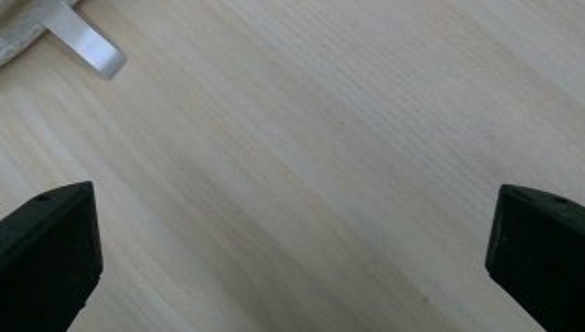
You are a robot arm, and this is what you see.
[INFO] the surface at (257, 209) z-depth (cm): 13.8
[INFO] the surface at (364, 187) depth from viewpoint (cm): 13.9
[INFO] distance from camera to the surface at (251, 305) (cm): 13.3
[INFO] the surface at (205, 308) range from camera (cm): 13.3
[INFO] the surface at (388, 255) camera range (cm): 13.6
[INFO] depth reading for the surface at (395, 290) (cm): 13.5
